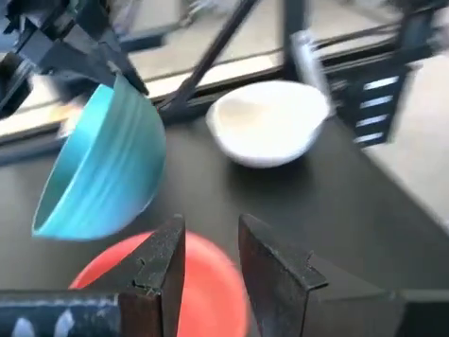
Query: Fingertips to the red bowl @ x=214, y=318, what's the distance?
Result: Around 20.3 centimetres, I'd say.
Query: Work out how far left or right the teal bowl @ x=100, y=189 is from the claw.
Result: Roughly 6.8 centimetres to the left.
Query: Along the line the hand is pointing, how far ahead of the fingertips does the teal bowl @ x=100, y=189 lie?
Result: About 9.8 centimetres along the axis.
